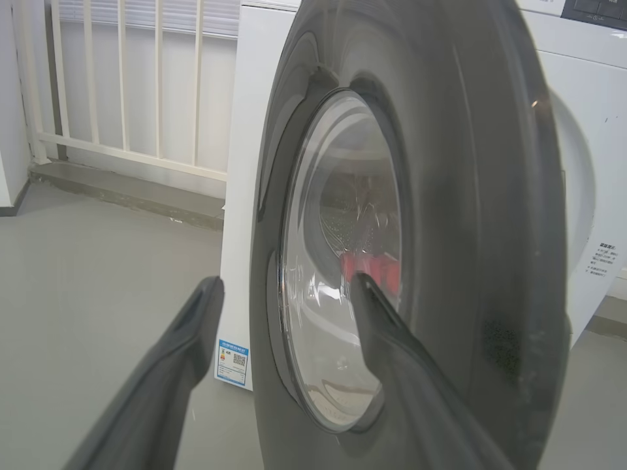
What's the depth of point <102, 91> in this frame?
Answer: 1.421 m.
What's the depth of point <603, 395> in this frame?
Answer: 0.878 m.
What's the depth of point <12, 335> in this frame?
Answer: 0.696 m.
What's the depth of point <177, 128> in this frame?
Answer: 1.424 m.
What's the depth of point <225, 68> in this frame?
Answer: 1.288 m.
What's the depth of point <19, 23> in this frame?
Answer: 1.277 m.
